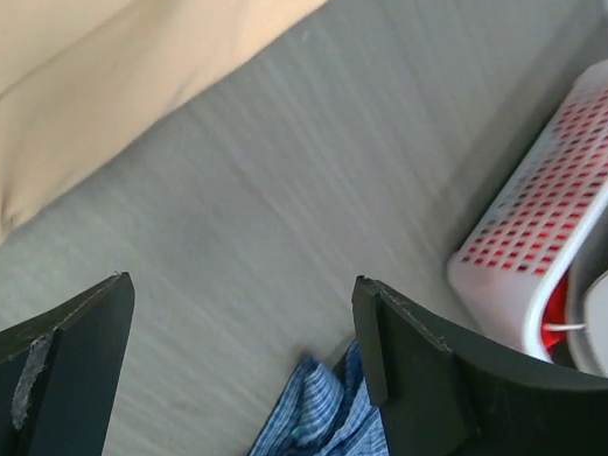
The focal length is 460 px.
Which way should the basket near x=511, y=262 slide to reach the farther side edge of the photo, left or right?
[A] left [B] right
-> A
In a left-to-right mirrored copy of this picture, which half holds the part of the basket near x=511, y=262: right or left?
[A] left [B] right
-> A
